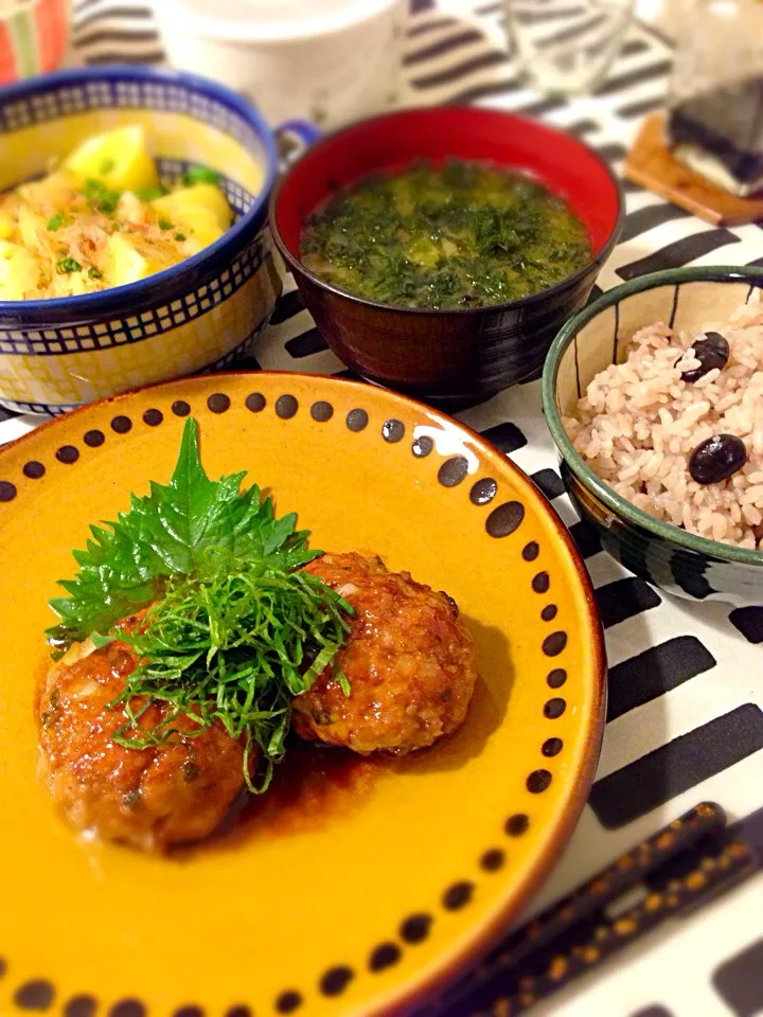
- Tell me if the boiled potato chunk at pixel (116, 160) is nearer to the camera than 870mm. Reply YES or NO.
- YES.
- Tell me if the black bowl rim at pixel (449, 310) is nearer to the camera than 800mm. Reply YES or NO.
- YES.
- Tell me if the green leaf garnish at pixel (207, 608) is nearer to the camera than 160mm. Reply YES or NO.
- NO.
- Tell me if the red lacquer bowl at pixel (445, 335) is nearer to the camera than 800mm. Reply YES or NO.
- YES.
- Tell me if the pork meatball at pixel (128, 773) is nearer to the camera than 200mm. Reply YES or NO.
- NO.
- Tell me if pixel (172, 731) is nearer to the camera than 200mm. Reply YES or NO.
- NO.
